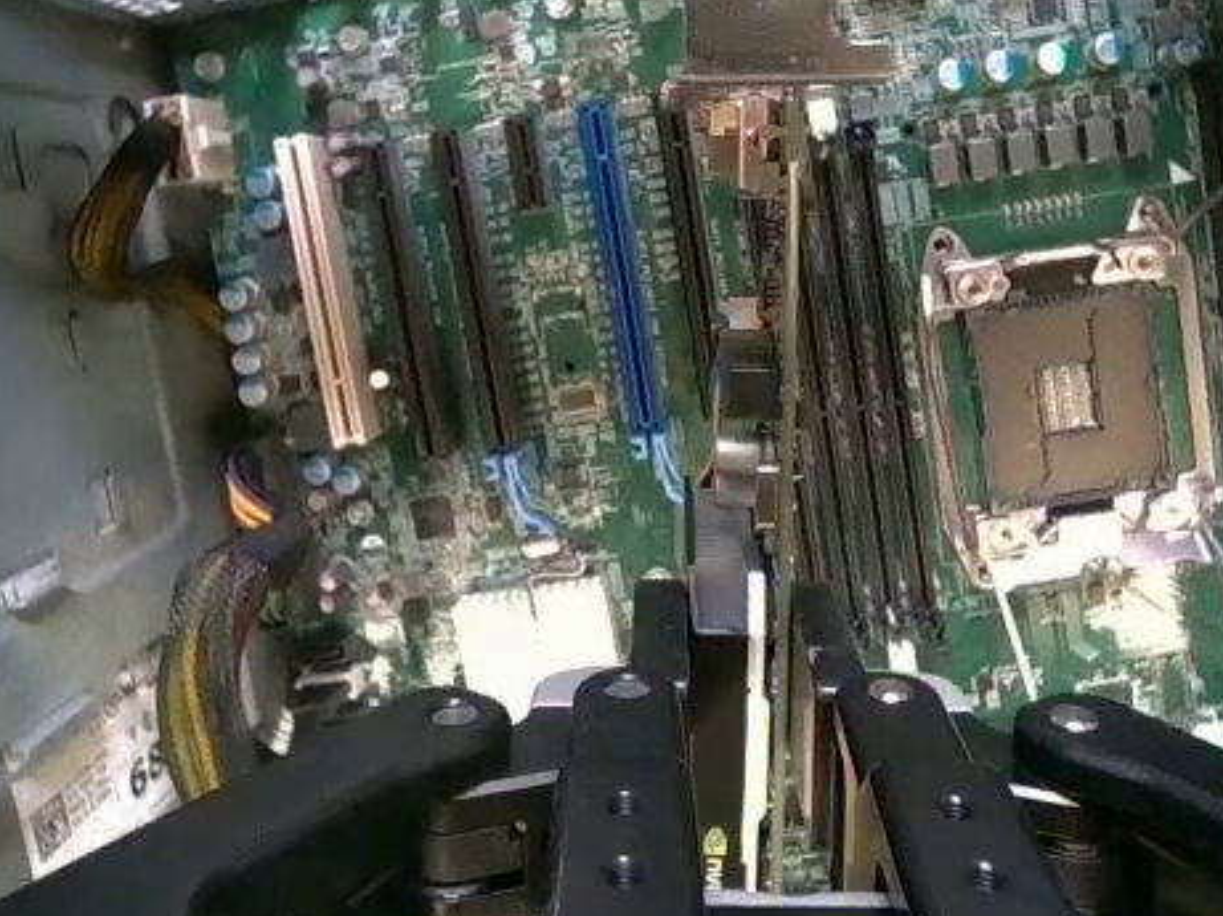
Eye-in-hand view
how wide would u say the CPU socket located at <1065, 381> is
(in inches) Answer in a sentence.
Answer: A grasp on the CPU socket located at <1065, 381> requires a jaw opening of about 2.9 inches.
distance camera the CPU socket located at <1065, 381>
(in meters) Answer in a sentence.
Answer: In this image, the depth of the CPU socket located at <1065, 381> is roughly 0.285 meters.
